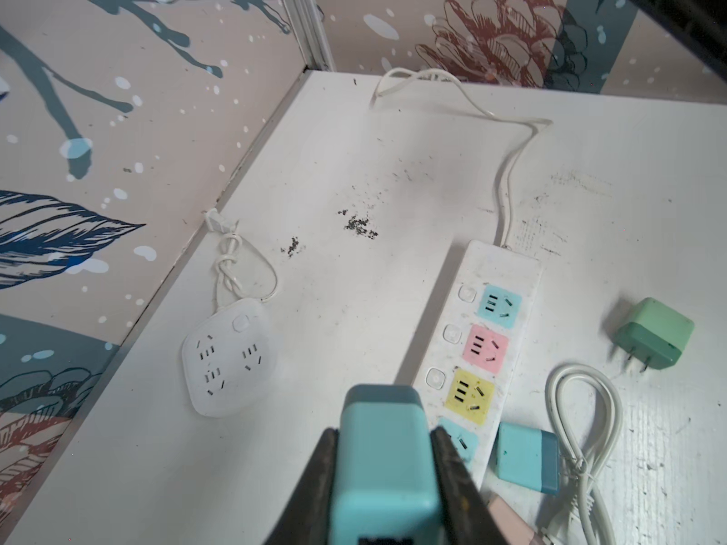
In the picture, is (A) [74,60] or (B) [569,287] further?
(A) [74,60]

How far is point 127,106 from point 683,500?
2.136ft

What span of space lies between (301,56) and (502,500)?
70.3 centimetres

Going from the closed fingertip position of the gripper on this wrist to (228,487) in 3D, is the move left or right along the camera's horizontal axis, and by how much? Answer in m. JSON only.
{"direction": "left", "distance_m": 0.134}

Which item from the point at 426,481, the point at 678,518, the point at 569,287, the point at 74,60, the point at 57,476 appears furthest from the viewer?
the point at 57,476

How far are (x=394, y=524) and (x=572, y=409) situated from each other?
0.904 ft

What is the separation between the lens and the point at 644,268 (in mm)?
299

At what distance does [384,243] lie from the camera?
382 mm

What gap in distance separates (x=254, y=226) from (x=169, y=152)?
0.477 feet

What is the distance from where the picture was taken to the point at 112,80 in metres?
0.361

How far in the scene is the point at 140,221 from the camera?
423mm

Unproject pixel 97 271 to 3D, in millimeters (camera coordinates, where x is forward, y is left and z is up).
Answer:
(395, 321, 2)

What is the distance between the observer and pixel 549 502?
9.58 inches

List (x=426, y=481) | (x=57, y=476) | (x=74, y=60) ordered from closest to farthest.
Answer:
(x=426, y=481), (x=74, y=60), (x=57, y=476)

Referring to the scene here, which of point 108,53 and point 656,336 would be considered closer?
point 656,336

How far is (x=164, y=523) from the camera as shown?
0.309 meters

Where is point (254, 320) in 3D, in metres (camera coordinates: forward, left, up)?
(0.342, 0.117, -0.048)

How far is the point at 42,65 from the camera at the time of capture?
313 mm

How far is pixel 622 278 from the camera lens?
300mm

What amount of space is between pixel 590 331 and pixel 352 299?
248mm

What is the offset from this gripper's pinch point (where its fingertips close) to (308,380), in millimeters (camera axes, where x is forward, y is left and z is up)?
(238, 63, -58)

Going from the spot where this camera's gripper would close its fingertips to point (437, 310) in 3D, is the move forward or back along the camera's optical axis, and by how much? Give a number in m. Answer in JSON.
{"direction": "forward", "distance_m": 0.236}

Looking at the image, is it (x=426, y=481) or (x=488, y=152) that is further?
(x=488, y=152)

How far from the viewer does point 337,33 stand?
56.4 centimetres

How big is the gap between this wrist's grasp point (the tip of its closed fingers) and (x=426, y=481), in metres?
0.025

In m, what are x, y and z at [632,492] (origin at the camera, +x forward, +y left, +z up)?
(0.234, -0.215, -0.164)
